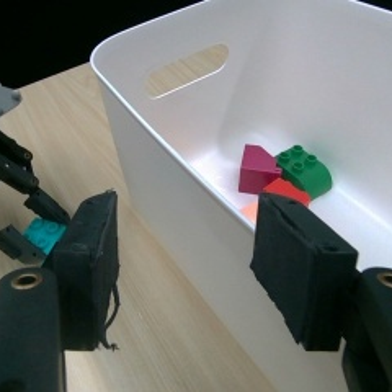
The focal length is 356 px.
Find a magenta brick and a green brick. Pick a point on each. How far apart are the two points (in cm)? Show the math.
Magenta brick: pixel (258, 169), depth ≈ 30.0 cm
Green brick: pixel (306, 170), depth ≈ 30.9 cm
Difference in the image plane ≈ 4.4 cm
Depth difference = 30.9 - 30.0 = 0.9 cm
Straight-line distance = sqrt(difference in the image plane^2 + depth difference^2) = sqrt(4.4^2 + 0.9^2) = 4.5 cm
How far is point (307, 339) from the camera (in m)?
0.07
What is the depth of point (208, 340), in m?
0.25
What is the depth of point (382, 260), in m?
0.27
